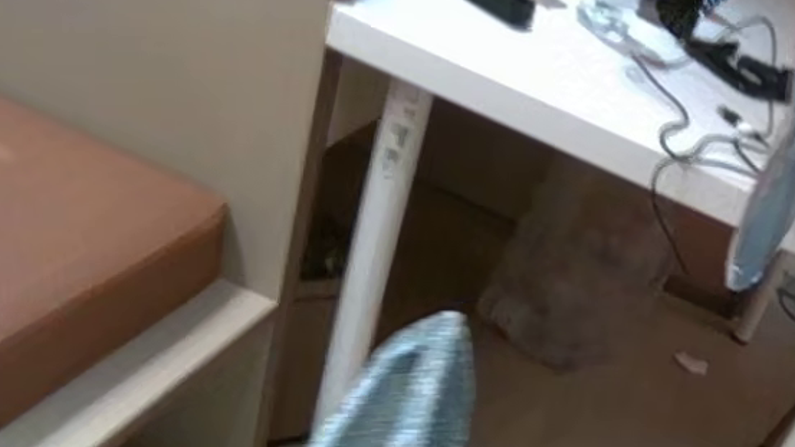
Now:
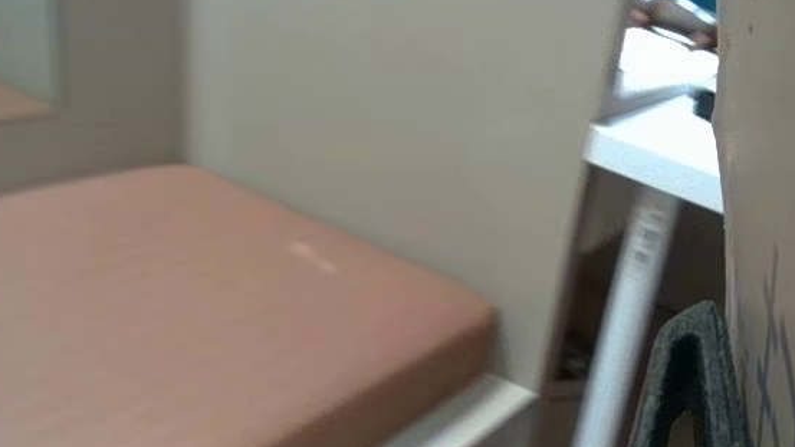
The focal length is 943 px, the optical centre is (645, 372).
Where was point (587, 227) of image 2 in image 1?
[329, 119]
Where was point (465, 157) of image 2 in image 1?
[177, 27]
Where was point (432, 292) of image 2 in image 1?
[144, 187]
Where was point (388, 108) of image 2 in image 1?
out of view
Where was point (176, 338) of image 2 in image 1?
out of view
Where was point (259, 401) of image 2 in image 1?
out of view
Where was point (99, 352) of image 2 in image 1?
out of view
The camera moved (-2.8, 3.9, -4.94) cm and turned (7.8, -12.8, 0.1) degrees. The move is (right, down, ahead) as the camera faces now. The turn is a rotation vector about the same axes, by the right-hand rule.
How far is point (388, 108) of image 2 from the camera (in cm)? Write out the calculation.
Same point in image 1: out of view, so can't triangulate
Estimated depth ≈ 96.1 cm
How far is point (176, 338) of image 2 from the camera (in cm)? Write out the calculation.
Same point in image 1: out of view, so can't triangulate
Estimated depth ≈ 77.6 cm
